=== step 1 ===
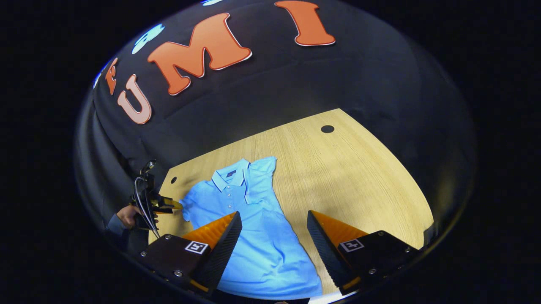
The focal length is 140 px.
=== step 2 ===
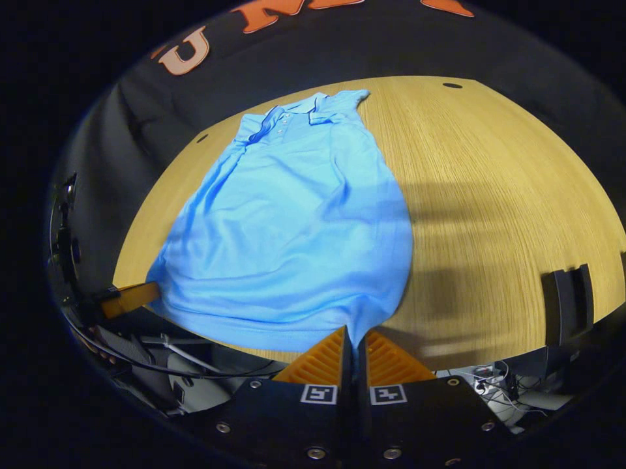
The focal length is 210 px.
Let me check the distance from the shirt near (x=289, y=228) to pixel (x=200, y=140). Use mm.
695 mm.
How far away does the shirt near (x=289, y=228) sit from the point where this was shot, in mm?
205 mm.
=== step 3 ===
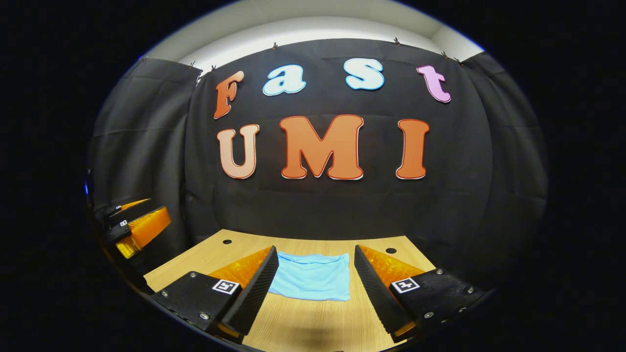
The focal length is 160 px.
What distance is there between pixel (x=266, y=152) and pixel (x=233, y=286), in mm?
667 mm.
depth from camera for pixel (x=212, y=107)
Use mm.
664 mm.
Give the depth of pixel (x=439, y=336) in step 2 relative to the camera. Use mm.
107 mm.
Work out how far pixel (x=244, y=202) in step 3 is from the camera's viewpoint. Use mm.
745 mm.
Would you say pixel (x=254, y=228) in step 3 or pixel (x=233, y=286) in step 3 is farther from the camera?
Pixel (x=254, y=228) in step 3.
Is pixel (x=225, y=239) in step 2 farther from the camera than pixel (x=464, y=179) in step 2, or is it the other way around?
Pixel (x=225, y=239) in step 2.
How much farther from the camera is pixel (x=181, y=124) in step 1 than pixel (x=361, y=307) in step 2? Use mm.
364 mm.
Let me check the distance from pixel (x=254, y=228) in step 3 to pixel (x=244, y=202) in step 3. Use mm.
174 mm.
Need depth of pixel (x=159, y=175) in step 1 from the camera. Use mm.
642 mm.
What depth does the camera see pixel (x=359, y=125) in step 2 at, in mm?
263 mm.
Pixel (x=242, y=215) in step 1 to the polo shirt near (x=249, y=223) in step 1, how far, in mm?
35 mm.
